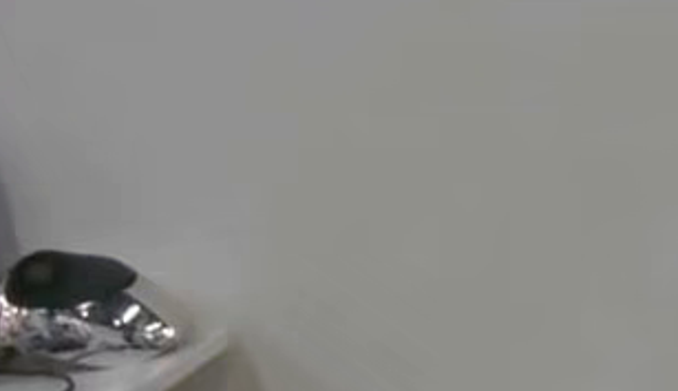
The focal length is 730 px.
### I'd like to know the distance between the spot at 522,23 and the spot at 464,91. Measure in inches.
3.1 in

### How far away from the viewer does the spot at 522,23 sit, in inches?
25.3 in

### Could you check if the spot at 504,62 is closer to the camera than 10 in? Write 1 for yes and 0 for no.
0

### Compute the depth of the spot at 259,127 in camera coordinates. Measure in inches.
28.3 in

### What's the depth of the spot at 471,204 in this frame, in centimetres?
66.5 cm

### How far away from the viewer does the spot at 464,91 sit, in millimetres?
660 mm

